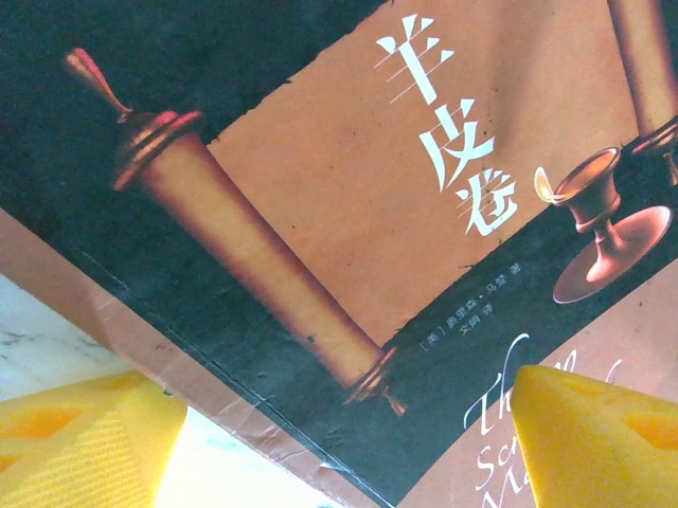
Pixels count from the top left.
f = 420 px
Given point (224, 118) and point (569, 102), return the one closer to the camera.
Should be point (224, 118).
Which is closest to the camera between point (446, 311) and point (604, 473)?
Closer: point (604, 473)
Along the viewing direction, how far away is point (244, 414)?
Looks like 3.3 inches.
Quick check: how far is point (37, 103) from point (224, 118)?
The distance is about 1.0 inches.
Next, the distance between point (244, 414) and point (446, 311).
roughly 2.0 inches
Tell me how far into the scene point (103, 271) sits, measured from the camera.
The camera is 2.6 inches from point (103, 271).
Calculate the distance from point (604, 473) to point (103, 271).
About 3.2 inches.
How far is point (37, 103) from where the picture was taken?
2.2 inches, roughly.
